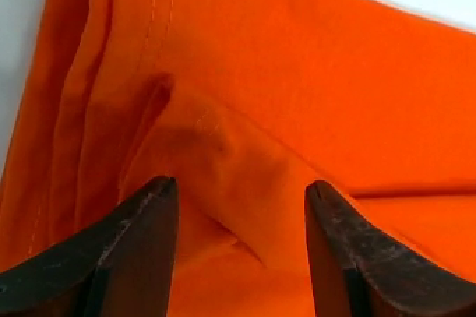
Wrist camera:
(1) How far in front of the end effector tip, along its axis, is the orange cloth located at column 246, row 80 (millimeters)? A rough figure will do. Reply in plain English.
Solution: In the pointing direction, the distance still to close between the jaws and the orange cloth located at column 246, row 80 is 41 millimetres.
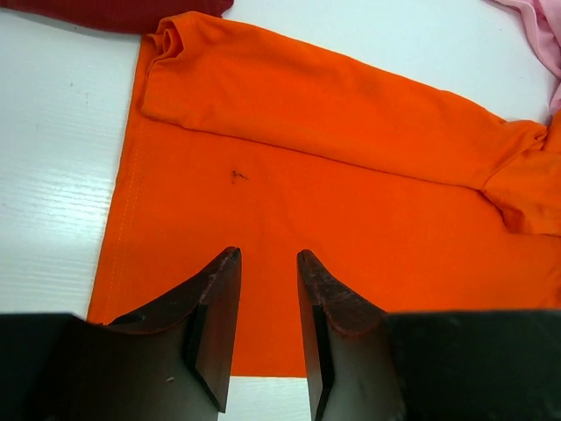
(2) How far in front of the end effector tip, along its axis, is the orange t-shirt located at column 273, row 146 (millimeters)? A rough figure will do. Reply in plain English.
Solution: In the pointing direction, the distance still to close between the jaws and the orange t-shirt located at column 273, row 146 is 168 millimetres.
